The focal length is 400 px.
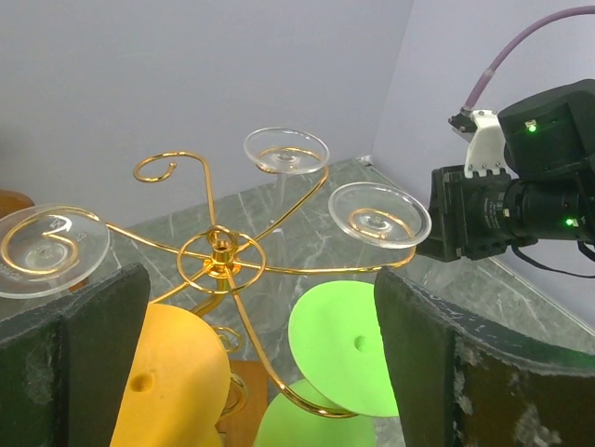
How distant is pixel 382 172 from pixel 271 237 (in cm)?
41.1

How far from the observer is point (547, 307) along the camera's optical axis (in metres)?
0.706

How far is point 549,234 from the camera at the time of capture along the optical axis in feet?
1.125

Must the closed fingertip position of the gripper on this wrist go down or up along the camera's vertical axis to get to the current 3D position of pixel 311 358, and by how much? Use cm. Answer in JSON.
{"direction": "down", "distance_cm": 4.3}

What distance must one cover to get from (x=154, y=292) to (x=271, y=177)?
1.206 ft

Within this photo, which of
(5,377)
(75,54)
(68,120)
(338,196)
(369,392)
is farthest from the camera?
(68,120)

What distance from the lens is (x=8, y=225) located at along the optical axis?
0.726ft

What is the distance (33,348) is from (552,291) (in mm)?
866

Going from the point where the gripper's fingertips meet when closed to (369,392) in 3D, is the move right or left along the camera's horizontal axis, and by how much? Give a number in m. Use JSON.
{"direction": "right", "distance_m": 0.045}

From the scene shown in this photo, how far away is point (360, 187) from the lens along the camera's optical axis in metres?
0.291

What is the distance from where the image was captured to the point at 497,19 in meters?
0.695

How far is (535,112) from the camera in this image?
30.1 cm

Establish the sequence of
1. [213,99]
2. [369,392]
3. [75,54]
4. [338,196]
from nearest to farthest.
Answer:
[369,392]
[338,196]
[75,54]
[213,99]

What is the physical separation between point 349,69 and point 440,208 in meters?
0.496

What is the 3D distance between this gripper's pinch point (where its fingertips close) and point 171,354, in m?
0.061

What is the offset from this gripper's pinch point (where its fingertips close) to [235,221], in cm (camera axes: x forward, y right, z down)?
(61.9, -10.6, -2.3)

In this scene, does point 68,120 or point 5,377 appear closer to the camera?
point 5,377

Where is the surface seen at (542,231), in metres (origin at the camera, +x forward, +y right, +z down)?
(0.346, 0.205, 0.007)

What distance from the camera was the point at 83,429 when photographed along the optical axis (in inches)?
3.76

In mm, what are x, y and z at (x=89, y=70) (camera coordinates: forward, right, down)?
(538, -288, -212)

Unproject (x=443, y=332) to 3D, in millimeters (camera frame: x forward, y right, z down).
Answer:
(89, 32, 24)

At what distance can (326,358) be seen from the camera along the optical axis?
0.183m

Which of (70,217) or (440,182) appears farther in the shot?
(440,182)

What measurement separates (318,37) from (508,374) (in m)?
0.756

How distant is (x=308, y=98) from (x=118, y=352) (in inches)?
29.41

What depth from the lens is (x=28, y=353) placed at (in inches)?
2.92

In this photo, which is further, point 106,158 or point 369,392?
point 106,158
